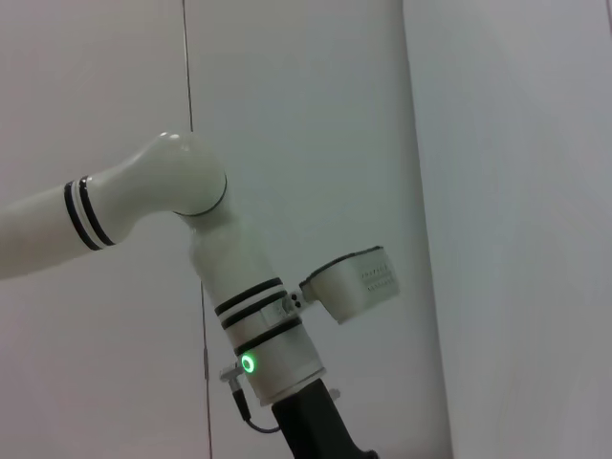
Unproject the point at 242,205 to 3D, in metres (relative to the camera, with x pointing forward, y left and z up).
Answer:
(0.776, 0.094, 0.035)

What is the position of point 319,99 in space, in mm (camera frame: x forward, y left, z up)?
(810, -10, 183)

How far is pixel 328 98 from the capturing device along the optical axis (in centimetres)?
81.3

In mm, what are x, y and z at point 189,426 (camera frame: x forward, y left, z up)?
(748, 157, -252)

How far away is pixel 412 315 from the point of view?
32.10 inches

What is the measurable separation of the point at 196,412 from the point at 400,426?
0.908ft

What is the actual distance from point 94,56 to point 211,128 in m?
0.170

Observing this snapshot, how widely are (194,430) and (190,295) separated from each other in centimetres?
17.3

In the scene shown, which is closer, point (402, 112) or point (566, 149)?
point (566, 149)

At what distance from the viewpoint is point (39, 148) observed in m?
0.726

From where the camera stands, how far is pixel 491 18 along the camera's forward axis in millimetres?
665

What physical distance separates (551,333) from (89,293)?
0.546 metres

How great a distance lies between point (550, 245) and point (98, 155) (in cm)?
54.6

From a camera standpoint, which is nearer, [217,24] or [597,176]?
[597,176]

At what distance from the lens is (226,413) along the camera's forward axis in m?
0.756

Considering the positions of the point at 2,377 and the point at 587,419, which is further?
the point at 2,377

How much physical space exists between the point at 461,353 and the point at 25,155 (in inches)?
23.68

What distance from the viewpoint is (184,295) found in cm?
76.1

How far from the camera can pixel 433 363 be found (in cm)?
81.5

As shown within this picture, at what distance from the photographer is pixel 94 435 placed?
2.366 feet

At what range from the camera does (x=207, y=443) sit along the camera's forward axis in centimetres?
74.9
